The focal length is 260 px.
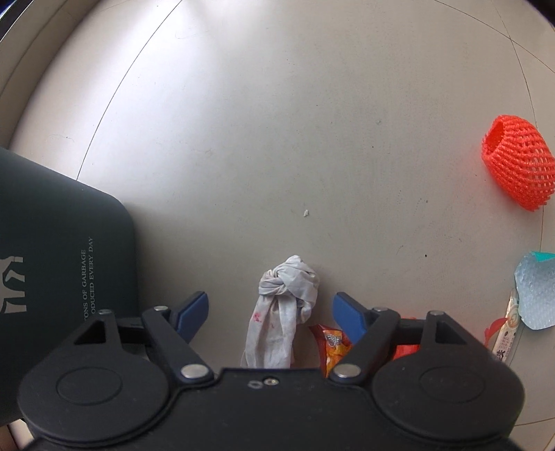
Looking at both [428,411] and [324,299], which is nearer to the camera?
[428,411]

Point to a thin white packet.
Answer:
[508,330]

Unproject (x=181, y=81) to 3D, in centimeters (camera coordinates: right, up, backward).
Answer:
(-13.1, 23.2, -29.5)

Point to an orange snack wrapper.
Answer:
[333, 343]

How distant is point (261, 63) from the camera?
27.4 centimetres

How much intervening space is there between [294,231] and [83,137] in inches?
15.78

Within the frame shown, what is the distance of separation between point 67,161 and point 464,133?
2.038 ft

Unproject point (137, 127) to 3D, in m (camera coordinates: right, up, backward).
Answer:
(-0.193, 0.165, -0.300)

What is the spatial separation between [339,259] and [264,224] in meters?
0.082

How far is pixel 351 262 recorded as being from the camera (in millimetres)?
236

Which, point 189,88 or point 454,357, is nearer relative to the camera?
point 454,357

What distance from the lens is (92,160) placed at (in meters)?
0.315

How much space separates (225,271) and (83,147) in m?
0.343

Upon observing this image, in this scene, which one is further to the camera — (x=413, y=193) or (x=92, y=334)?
(x=413, y=193)

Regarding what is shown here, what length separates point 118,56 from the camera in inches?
12.99

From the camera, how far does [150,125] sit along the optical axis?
0.970 feet

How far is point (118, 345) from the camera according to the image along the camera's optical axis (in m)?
0.063

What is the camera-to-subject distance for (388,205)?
0.234 metres

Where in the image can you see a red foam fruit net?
(517,163)

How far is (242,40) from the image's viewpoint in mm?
283
